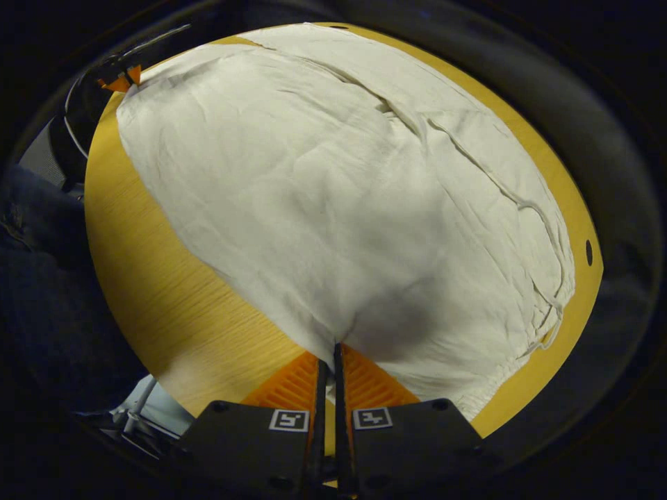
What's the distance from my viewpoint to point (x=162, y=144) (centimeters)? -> 14 cm
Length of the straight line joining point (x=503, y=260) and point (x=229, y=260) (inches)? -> 8 in
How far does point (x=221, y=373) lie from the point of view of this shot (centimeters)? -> 12 cm
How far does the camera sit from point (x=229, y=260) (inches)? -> 5 in
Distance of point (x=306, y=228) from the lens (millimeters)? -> 135 mm
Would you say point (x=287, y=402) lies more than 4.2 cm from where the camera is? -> yes
